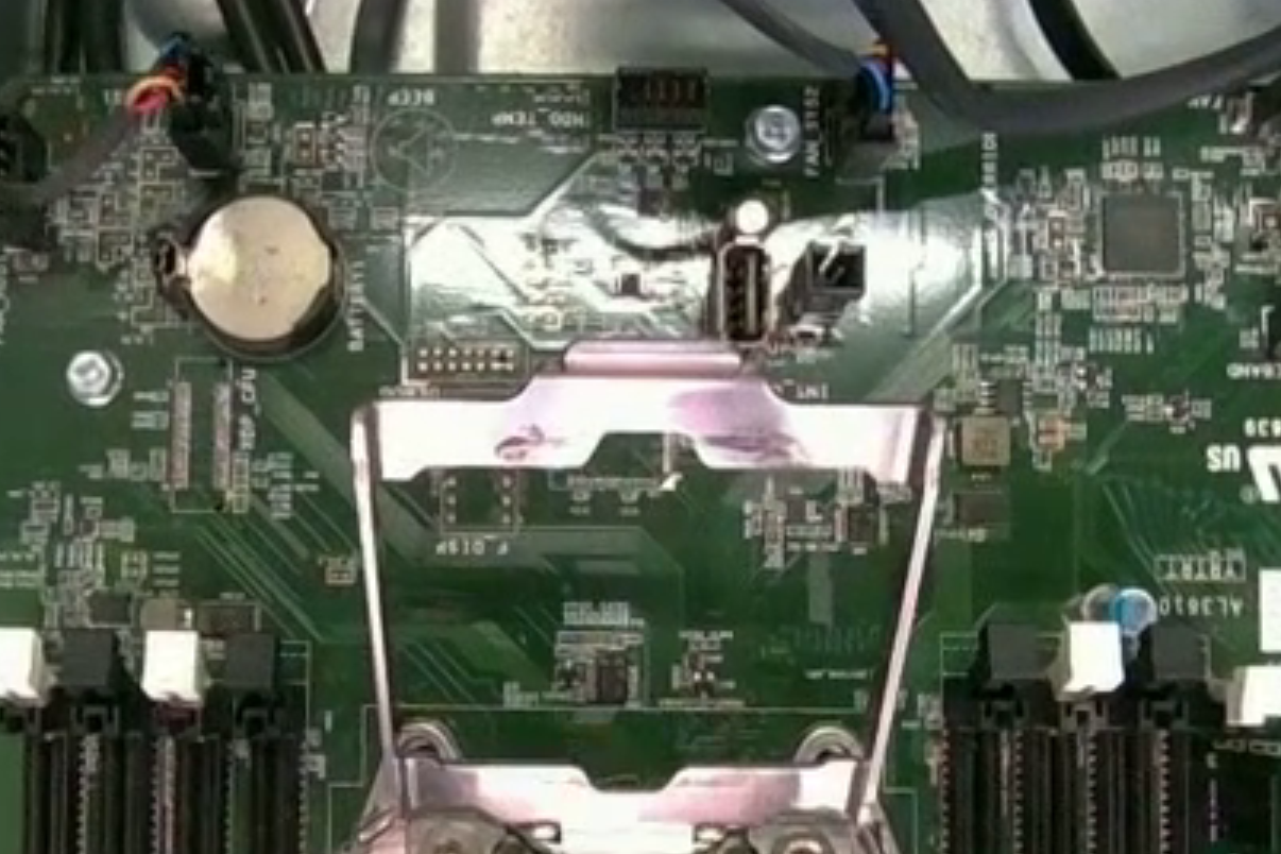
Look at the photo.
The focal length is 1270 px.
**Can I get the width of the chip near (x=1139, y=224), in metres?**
0.012 m

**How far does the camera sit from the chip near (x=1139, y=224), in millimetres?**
176 mm

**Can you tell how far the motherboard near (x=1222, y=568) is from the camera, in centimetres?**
17.4 cm

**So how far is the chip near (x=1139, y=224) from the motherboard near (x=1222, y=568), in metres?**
0.050 m

